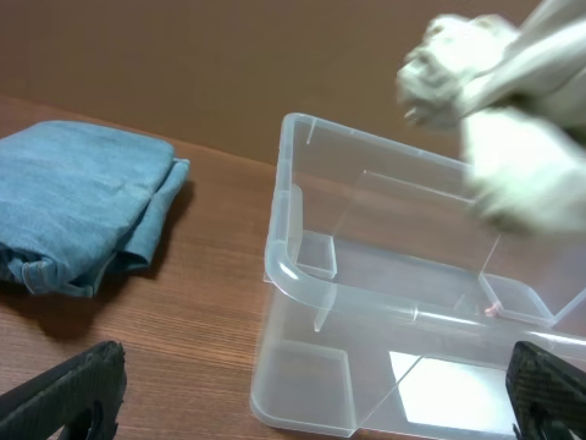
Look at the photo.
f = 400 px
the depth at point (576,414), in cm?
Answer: 7 centimetres, roughly.
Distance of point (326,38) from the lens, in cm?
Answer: Roughly 52 centimetres from the viewpoint.
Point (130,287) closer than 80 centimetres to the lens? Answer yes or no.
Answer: Yes
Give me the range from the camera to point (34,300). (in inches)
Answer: Roughly 12 inches.
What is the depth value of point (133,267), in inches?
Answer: 13 inches.
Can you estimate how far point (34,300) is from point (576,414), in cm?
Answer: My estimate is 33 centimetres.
